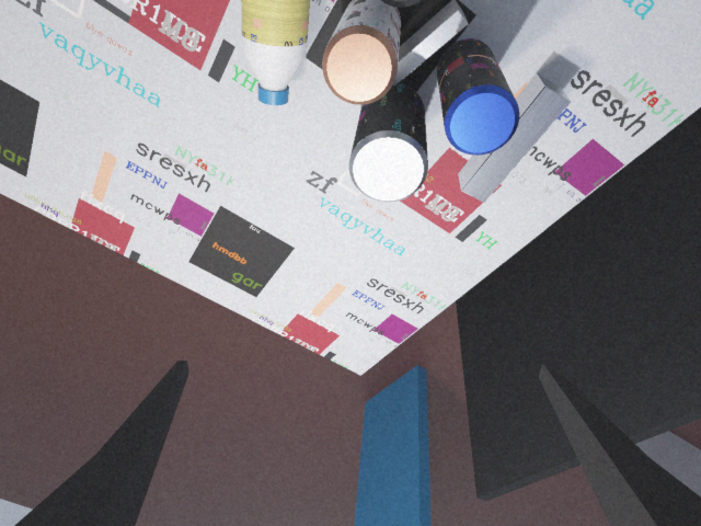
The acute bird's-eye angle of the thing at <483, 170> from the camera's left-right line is 63°.
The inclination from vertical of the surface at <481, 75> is 0°.
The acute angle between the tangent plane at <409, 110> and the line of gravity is 0°.
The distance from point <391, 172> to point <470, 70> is 9.6 cm.
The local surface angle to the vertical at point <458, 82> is 0°.
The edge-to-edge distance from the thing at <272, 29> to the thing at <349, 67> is 2.8 cm.
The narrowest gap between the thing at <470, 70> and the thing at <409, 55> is 1.4 cm.
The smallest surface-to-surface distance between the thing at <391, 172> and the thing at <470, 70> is 2.2 cm.
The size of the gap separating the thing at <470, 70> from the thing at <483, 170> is 3.4 cm.
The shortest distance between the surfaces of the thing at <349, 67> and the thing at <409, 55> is 0.5 cm.
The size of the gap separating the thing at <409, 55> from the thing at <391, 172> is 1.0 cm.
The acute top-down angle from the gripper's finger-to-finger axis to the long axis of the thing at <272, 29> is 84°.
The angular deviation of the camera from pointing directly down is 40°.
